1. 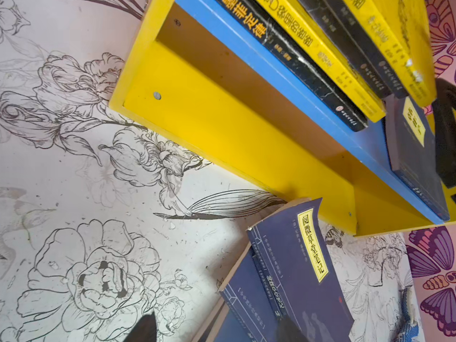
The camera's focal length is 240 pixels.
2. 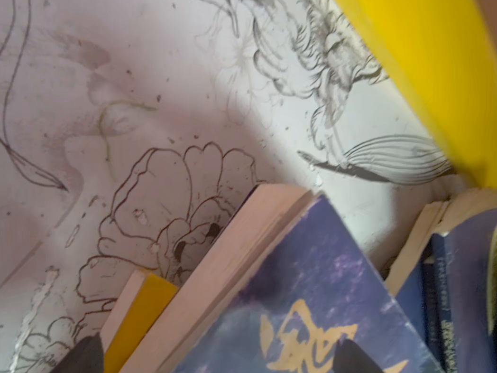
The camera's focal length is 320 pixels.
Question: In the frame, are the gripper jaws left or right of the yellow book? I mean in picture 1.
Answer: left

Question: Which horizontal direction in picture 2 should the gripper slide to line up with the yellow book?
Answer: left

